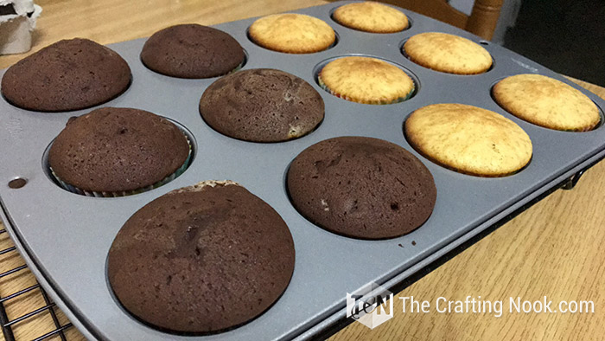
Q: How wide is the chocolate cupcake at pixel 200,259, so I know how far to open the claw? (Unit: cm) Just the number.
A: 6.8
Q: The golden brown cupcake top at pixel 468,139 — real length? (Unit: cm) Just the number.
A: 6.7
